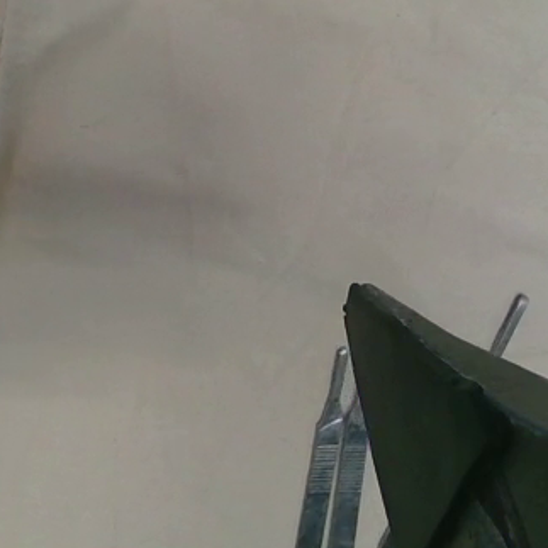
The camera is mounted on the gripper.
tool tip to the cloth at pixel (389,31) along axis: 9.6 cm
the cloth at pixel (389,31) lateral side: right
